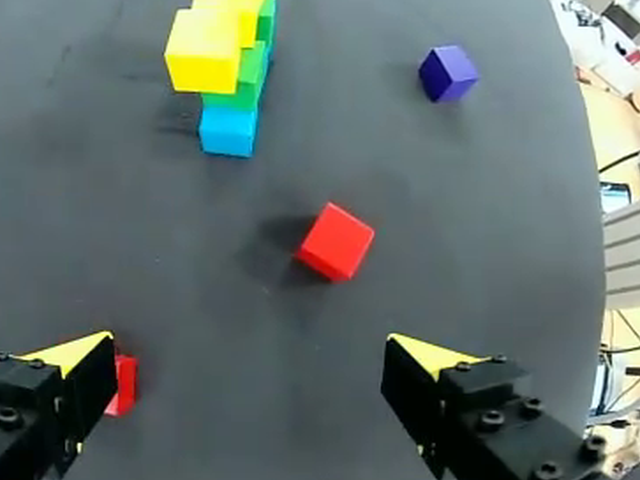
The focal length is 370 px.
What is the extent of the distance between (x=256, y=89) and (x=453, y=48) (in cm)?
16.4

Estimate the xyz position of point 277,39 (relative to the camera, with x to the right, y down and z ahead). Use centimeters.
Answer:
(-2.7, -14.8, 24.7)

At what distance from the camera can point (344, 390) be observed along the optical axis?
211mm

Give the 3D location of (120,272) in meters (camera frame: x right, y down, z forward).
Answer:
(-0.116, 0.021, 0.196)

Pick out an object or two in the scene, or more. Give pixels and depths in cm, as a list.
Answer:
- desk [108, 196]: 20.2 cm

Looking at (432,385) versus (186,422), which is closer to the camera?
(432,385)

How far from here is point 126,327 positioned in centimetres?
19.1

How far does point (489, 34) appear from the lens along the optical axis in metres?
0.299

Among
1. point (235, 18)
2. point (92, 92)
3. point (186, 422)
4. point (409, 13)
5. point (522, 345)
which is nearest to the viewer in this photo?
point (235, 18)

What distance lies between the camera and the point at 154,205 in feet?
0.680

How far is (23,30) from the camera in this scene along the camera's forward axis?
20.4 centimetres

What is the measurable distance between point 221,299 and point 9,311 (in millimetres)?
143

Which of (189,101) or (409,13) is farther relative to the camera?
(409,13)

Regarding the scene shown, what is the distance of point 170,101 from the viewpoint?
22.1 centimetres

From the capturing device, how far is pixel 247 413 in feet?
0.647

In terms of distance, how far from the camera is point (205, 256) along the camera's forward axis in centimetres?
20.9

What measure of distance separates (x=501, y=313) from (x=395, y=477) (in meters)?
0.132

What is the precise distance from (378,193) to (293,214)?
5.8 cm
